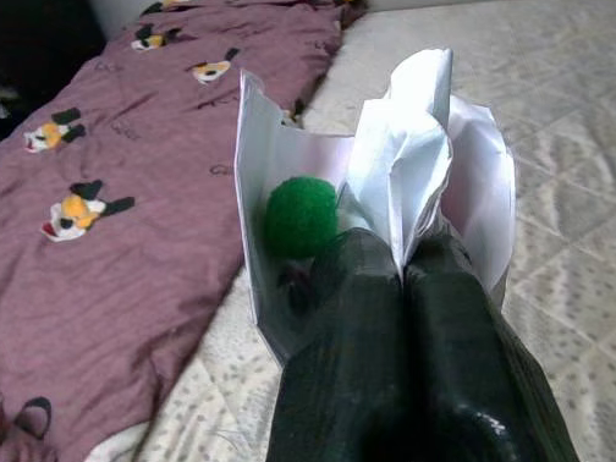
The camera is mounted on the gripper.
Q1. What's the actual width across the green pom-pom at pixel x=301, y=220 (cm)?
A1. 1.4 cm

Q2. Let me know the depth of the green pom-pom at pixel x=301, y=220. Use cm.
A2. 9.8 cm

